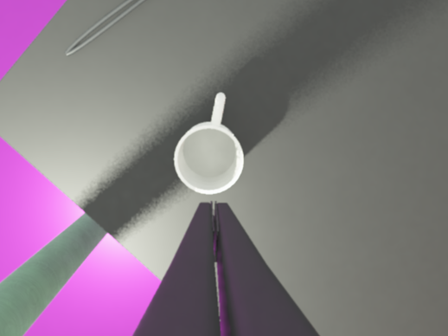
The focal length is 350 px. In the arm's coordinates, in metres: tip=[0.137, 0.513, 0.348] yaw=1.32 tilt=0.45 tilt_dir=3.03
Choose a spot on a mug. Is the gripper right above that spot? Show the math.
Mug: pixel (209, 155)
Where the gripper would land: (212, 141)
Offset right in the image ~ -0.004 m
Offset up in the image ~ -0.017 m
Image right, in the arm's axes = (cos(yaw), sin(yaw)) = (cos(1.32), sin(1.32)) = (0.248, 0.969)
Image up, in the arm's axes = (-sin(yaw), cos(yaw)) = (-0.969, 0.248)
Move = offset right * image right + offset up * image up = -0.004 * (0.248, 0.969) + (-0.017) * (-0.969, 0.248) = (0.015, -0.008) m
New position = tip + move = (0.137, 0.513) + (0.015, -0.008) = (0.152, 0.505) m
Distance to move = sqrt(0.015**2 + (-0.008)**2) = 0.017 m
Lined up (within 0.02 m)? 0.017 < 0.02, so yes
